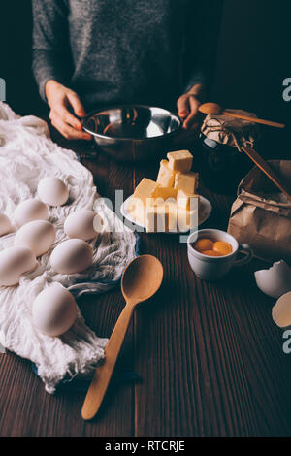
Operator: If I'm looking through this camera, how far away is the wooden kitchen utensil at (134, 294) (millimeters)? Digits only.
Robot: 448
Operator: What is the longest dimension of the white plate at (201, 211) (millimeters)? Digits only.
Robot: 134
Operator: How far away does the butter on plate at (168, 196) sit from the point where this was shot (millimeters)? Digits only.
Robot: 551
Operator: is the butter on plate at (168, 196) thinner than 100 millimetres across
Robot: Nope.
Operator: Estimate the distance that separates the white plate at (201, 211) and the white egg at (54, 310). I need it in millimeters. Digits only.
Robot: 262
